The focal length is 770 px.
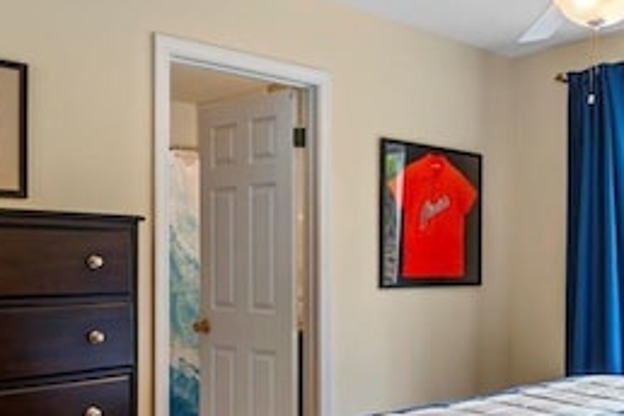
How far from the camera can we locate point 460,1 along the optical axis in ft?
12.0

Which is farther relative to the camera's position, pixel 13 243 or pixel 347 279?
pixel 347 279

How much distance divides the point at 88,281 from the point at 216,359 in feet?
5.75

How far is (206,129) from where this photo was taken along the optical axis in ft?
13.8

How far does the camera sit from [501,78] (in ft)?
14.7

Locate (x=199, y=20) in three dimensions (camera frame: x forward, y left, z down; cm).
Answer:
(328, 43, -75)

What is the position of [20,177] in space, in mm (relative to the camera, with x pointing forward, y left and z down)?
(2775, 969, -91)

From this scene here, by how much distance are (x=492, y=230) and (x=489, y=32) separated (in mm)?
1106

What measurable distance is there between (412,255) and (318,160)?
76cm

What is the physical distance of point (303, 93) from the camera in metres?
3.69

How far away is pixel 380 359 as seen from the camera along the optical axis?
151 inches

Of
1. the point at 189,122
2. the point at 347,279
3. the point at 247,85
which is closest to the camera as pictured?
the point at 347,279

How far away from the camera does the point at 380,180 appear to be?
3.88 m

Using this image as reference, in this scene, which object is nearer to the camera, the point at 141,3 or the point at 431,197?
the point at 141,3

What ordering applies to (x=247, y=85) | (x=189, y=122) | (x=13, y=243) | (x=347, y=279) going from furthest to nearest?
(x=189, y=122), (x=247, y=85), (x=347, y=279), (x=13, y=243)

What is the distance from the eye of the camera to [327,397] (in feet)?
11.7

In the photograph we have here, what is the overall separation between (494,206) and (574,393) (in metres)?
1.78

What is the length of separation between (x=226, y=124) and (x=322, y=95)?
2.11 ft

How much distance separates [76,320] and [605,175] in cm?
264

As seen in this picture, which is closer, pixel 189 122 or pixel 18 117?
pixel 18 117

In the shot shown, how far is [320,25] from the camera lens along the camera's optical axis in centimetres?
369

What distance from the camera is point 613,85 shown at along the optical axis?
3805 mm

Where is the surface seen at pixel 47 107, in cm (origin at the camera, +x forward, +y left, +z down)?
(286, 90, -34)
